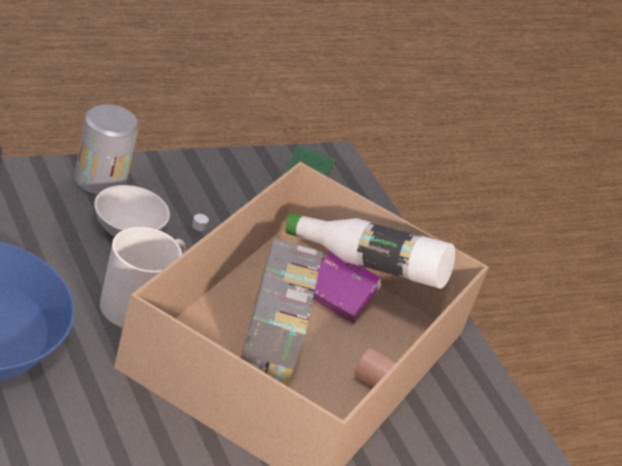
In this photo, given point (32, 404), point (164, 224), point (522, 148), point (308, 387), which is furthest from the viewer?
point (522, 148)

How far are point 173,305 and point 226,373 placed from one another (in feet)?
0.617

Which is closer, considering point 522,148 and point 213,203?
point 213,203

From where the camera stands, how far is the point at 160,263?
77.97 inches

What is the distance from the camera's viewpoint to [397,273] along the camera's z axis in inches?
79.22

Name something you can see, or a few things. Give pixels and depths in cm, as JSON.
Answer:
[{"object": "can", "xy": [106, 149], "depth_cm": 209.2}, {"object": "mug", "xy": [129, 278], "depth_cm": 189.9}]

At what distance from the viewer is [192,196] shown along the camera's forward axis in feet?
7.212

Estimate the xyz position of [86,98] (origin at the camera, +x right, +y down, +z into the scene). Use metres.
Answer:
(-0.582, -0.350, 3.997)

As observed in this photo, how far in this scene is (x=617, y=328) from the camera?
3.789 metres

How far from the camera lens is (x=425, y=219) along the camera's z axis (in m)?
3.948

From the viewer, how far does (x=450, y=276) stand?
2069 millimetres

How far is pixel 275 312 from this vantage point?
1.889 m

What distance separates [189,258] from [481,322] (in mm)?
1856

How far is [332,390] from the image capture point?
1948mm

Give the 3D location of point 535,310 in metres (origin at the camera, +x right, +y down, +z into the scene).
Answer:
(0.551, 0.189, 3.765)

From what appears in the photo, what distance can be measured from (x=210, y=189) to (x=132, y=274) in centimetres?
35.4

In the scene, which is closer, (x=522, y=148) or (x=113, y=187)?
(x=113, y=187)

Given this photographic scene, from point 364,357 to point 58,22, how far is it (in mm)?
2531
